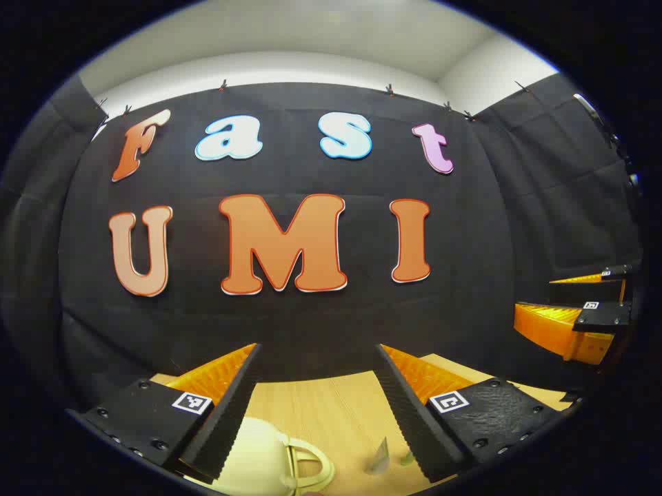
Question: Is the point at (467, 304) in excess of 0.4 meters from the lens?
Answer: yes

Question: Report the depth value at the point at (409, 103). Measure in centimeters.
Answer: 76.5 centimeters or so.

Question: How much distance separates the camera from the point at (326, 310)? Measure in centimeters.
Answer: About 66.4 centimeters.

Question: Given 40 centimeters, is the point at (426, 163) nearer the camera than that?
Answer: no

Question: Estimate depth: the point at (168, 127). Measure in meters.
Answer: 0.554 meters from the camera.

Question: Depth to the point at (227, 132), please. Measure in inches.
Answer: 23.3 inches.

